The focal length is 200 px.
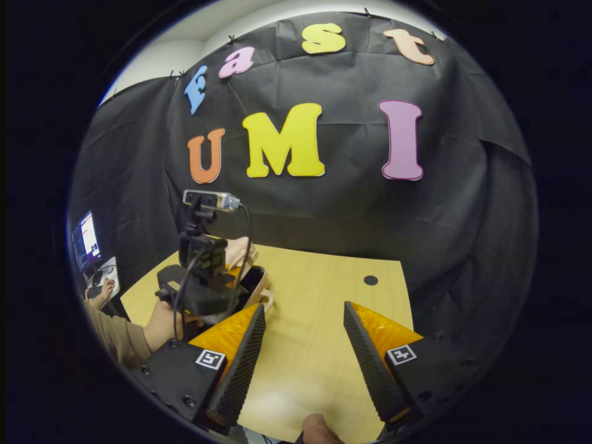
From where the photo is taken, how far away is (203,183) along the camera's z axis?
991 mm

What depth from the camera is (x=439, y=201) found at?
619mm

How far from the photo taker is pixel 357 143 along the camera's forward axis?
645mm

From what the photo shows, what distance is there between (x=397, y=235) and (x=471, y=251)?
38.2cm

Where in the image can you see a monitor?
(86, 240)

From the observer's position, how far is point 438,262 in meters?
0.704

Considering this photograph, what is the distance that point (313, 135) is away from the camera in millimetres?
690

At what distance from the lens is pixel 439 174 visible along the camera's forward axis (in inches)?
22.99

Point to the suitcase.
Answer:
(253, 283)

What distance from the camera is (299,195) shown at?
2.654 ft

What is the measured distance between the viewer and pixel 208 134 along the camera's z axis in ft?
2.805

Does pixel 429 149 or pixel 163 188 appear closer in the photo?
pixel 429 149

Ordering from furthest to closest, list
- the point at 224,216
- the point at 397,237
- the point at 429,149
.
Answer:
1. the point at 224,216
2. the point at 397,237
3. the point at 429,149

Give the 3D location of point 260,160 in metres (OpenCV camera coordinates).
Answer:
(-0.147, -0.295, 0.810)

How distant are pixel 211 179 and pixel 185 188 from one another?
22.6 centimetres

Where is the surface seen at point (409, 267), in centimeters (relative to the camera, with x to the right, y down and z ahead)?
(49.5, 21.6, 76.6)

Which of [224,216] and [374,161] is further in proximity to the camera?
[224,216]

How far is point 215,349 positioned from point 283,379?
44.2 centimetres

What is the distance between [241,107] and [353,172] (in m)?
0.580
